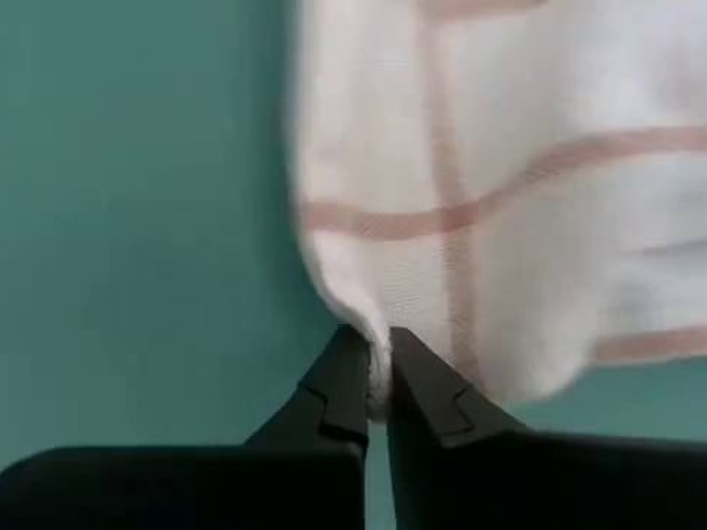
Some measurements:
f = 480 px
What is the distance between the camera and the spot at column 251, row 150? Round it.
The spot at column 251, row 150 sits about 13 centimetres away.
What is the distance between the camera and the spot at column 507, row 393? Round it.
The spot at column 507, row 393 sits about 13 centimetres away.
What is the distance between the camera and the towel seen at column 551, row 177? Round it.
The towel seen at column 551, row 177 sits about 13 centimetres away.
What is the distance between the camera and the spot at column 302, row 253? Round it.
The spot at column 302, row 253 sits about 12 centimetres away.
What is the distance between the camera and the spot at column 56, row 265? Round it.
The spot at column 56, row 265 sits about 12 centimetres away.
